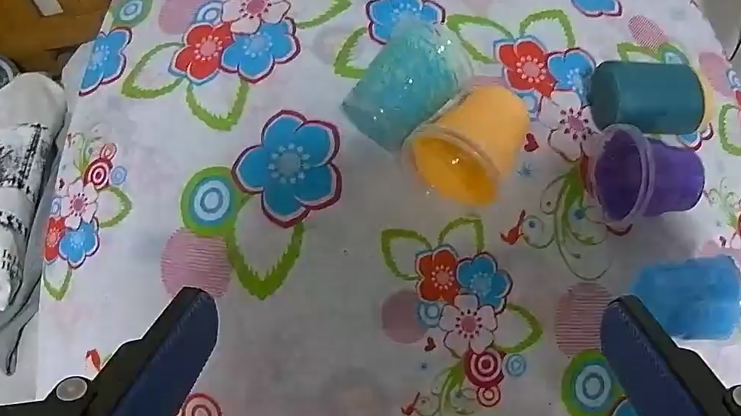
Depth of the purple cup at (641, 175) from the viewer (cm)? 30.4 cm
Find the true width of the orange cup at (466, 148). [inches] 2.4 in
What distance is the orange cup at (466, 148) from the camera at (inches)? 11.5 in
